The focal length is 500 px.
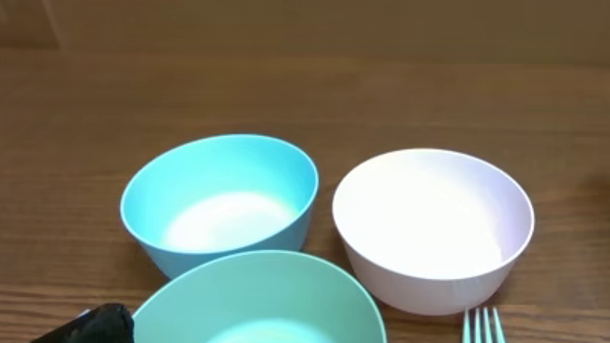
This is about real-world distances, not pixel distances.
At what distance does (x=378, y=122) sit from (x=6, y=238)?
301mm

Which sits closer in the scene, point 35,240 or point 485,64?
point 35,240

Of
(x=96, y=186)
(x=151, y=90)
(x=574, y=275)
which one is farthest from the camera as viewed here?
(x=151, y=90)

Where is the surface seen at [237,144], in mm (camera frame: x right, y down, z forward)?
(-47, -20, 367)

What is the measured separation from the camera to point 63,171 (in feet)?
1.431

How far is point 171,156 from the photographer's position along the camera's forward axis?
35.5 centimetres

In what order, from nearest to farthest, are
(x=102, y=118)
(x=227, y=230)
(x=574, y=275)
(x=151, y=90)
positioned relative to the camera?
1. (x=574, y=275)
2. (x=227, y=230)
3. (x=102, y=118)
4. (x=151, y=90)

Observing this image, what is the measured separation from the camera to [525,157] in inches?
15.79

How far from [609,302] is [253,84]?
402mm

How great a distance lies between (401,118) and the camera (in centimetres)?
46.9

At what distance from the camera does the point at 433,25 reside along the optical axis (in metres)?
0.550

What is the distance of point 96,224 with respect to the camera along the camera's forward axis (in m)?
0.375

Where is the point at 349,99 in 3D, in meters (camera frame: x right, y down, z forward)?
(0.047, -0.074, 0.506)

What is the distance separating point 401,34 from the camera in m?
0.565

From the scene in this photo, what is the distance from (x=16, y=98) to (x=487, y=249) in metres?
0.497

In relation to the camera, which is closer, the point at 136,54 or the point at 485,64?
the point at 485,64

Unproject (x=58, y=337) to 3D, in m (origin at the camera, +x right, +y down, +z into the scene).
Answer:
(-0.038, 0.026, 0.084)

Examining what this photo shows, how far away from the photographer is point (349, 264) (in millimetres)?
319

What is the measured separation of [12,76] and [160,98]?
195 mm

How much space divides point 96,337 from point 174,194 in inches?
10.80

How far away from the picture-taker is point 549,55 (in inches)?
21.41

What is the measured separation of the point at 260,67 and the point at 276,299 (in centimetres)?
36.4
